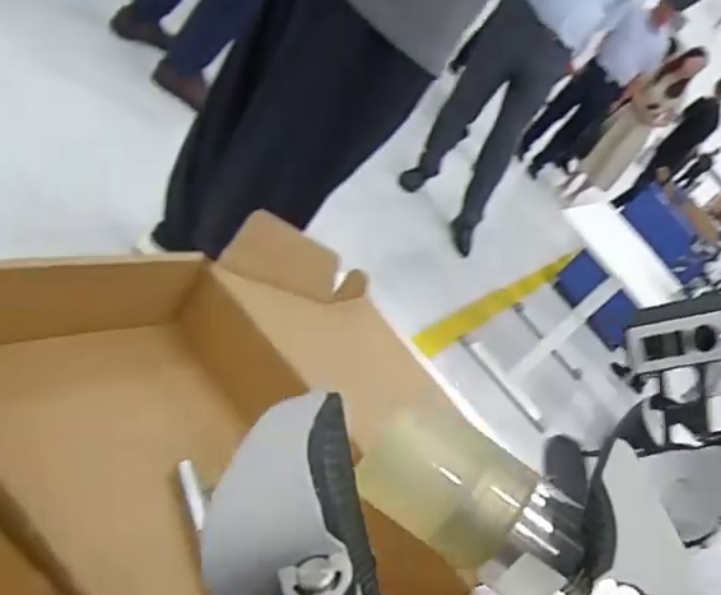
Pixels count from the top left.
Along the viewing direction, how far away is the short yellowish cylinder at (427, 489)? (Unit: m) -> About 0.106 m from the camera.
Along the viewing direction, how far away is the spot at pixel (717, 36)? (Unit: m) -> About 5.775 m from the camera.
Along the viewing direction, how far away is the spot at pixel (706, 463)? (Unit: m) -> About 0.289 m from the camera.
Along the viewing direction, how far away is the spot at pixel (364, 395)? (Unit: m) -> About 0.571 m from the camera.
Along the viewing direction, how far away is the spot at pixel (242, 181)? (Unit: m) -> About 1.263 m from the camera.
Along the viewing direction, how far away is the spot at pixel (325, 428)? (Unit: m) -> About 0.108 m from the camera.
